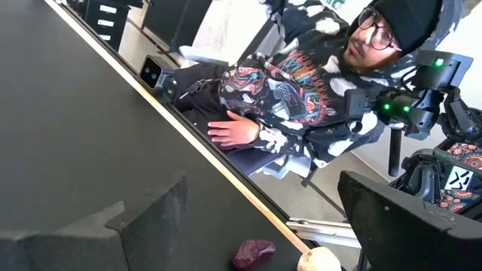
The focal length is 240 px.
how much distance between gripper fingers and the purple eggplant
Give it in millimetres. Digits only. 176
